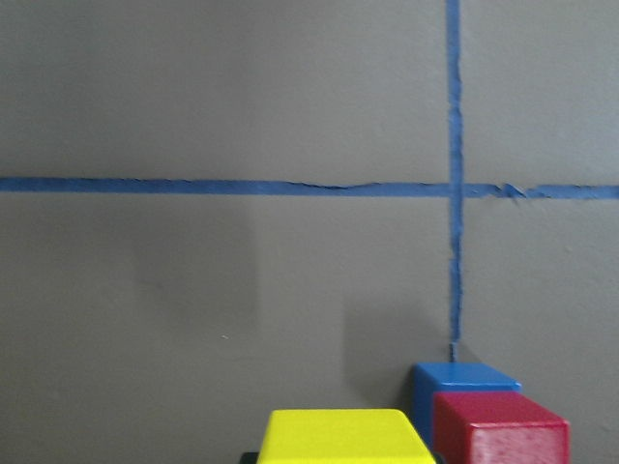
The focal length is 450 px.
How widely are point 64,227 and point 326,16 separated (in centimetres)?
22.6

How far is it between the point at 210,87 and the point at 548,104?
0.779ft

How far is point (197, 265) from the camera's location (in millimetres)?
297

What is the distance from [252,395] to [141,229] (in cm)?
13.2

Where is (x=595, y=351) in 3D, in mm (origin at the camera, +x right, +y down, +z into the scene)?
(200, 82, 314)

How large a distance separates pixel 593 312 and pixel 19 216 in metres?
0.394

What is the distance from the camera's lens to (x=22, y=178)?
29.3cm

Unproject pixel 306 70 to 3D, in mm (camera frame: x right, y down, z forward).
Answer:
(-3, -113, 308)

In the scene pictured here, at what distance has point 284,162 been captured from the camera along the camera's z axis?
305 millimetres

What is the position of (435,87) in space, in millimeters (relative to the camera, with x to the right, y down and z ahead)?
(88, -103, 314)

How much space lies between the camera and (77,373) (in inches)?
11.36

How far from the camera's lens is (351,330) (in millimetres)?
302

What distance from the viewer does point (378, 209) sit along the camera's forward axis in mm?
307

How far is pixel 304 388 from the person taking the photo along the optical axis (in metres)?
0.298

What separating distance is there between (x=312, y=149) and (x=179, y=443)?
21.2 cm

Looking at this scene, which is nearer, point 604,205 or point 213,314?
point 213,314

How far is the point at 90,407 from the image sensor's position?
28.8cm

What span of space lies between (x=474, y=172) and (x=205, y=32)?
20.8 centimetres

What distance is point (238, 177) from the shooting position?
30.2cm

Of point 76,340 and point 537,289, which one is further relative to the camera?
point 537,289

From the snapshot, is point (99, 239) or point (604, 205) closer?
point (99, 239)
